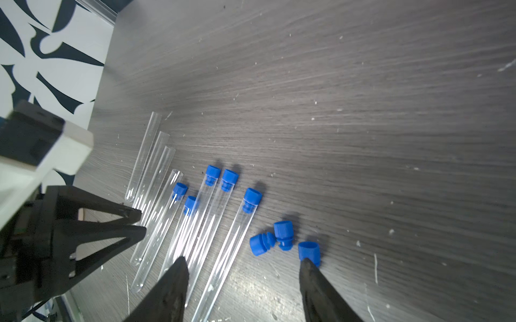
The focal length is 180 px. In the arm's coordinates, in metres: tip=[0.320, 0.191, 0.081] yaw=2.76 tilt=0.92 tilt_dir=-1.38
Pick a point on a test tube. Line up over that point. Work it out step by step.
Test tube: at (244, 215)
Spot straight below the gripper: (295, 248)
Error right in the image: about -0.055 m
Error up in the image: about 0.024 m
Image right, in the arm's axes = (cos(yaw), sin(yaw)) = (cos(2.76), sin(2.76)) = (-0.928, 0.372)
Image up, in the arm's axes = (-sin(yaw), cos(yaw)) = (-0.372, -0.928)
Move = error right * image right + error up * image up = -0.055 * (-0.928, 0.372) + 0.024 * (-0.372, -0.928) = (0.042, -0.043) m
Target = tip + move = (0.320, 0.191) + (0.042, -0.043) = (0.362, 0.148) m
Distance to move = sqrt(0.042^2 + (-0.043)^2) = 0.060 m
Lined up before moving (within 0.02 m)? 0.060 >= 0.02, so no
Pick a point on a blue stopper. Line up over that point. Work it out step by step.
Blue stopper: at (309, 247)
Spot straight below the gripper: (295, 248)
Error right in the image: about 0.012 m
Error up in the image: about 0.002 m
Image right, in the arm's axes = (cos(yaw), sin(yaw)) = (cos(2.76), sin(2.76)) = (-0.928, 0.372)
Image up, in the arm's axes = (-sin(yaw), cos(yaw)) = (-0.372, -0.928)
Move = error right * image right + error up * image up = 0.012 * (-0.928, 0.372) + 0.002 * (-0.372, -0.928) = (-0.012, 0.003) m
Target = tip + move = (0.320, 0.191) + (-0.012, 0.003) = (0.308, 0.194) m
Distance to move = sqrt((-0.012)^2 + 0.003^2) = 0.012 m
Lined up before moving (within 0.02 m)? 0.012 < 0.02, so yes
